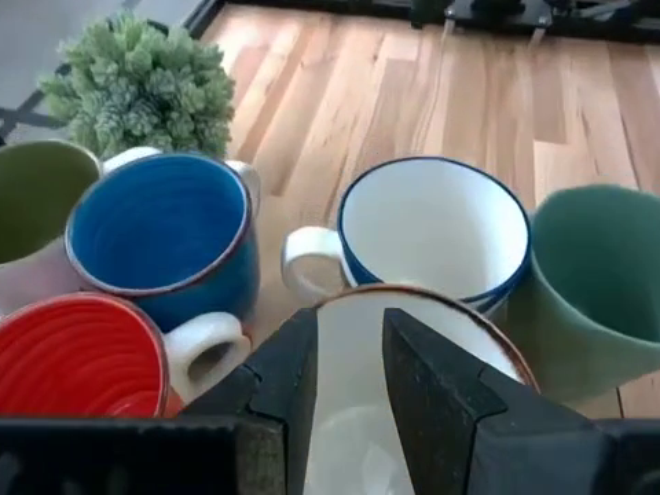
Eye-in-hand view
In which direction and by how much should the end effector translate sideways to align with the white blue-rimmed mug at (435, 226) in centimetres? Tell me briefly.
Something like 4.5 centimeters right.
To grab the red mug at (52, 365), do I steer left or right? Tell me briefly.
Looks like left.
Suppose you drive the end effector forward by 3 centimeters. Would you still come up short of the red mug at (52, 365)?
yes
For the gripper to line up with the red mug at (52, 365), what vertical move in the end effector's frame is needed in centimetres? Tell me briefly.
5.9 centimeters down relative to the gripper axis.
How far does the arm still need to advance before the fingertips are even with the white blue-rimmed mug at (435, 226) in centimetres? Tell me briefly.
Looks like 10.3 centimeters.
